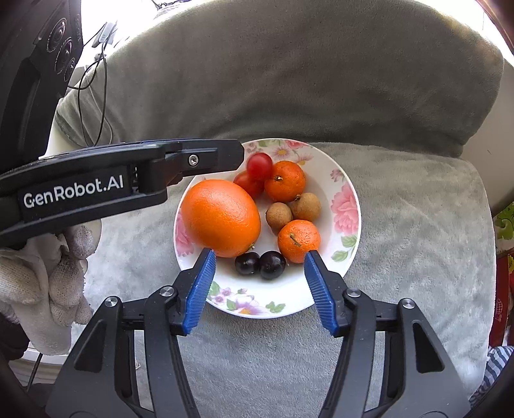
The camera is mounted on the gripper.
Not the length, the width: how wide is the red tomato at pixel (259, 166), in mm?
24 millimeters
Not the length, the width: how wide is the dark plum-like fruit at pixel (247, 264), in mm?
23 millimeters
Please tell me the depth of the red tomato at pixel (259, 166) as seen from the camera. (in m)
0.179 meters
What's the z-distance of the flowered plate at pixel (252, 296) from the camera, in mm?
155 millimeters
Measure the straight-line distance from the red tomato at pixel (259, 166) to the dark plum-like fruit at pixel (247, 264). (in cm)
8.9 centimeters
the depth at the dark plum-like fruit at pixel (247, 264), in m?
0.169 meters
